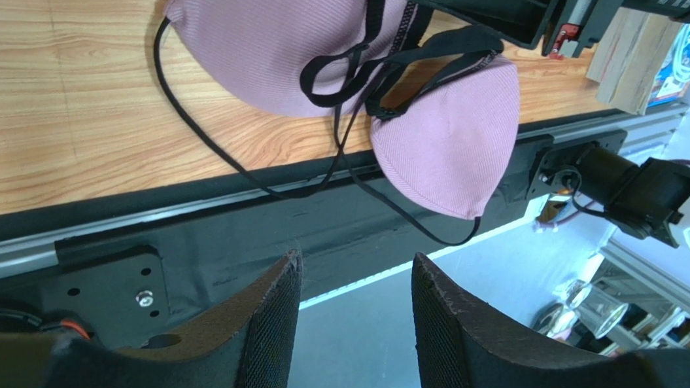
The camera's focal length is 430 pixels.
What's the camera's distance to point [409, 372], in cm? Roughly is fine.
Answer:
~62 cm
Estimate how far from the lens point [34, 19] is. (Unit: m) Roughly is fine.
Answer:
~0.19 m
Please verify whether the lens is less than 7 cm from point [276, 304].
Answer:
no
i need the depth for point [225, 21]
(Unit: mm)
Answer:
~231 mm
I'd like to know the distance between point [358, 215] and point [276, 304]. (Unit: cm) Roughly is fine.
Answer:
~28 cm
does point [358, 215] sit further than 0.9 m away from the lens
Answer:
no
